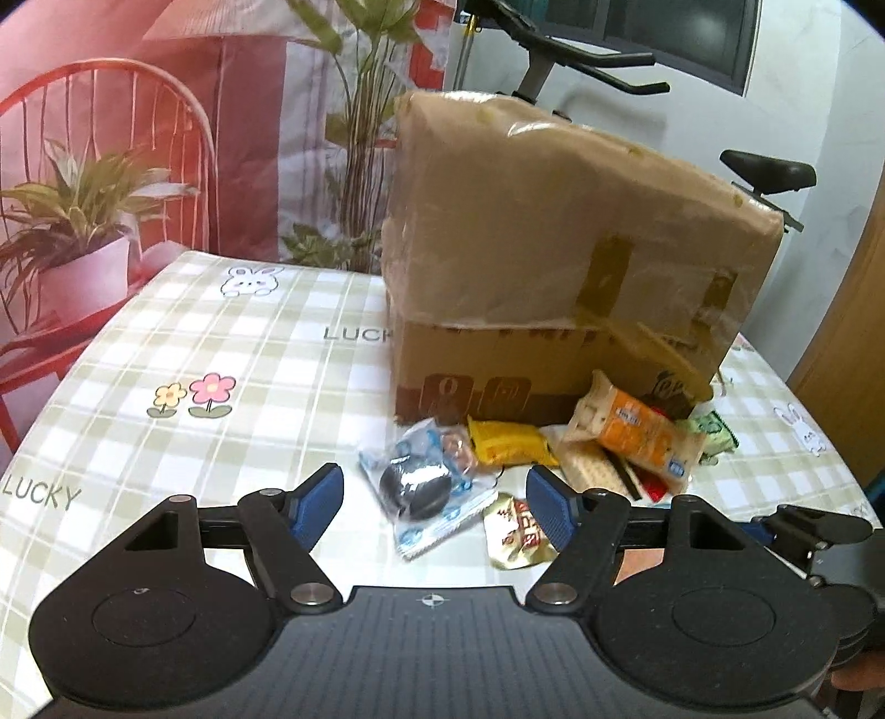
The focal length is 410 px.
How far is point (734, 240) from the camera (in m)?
0.228
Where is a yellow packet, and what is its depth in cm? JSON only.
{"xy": [499, 443], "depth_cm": 29.9}
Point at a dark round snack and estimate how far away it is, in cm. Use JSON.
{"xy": [416, 485], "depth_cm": 25.0}
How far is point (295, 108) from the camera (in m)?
0.522
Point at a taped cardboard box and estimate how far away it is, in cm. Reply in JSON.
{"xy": [524, 218], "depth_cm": 21.5}
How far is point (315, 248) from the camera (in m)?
0.724
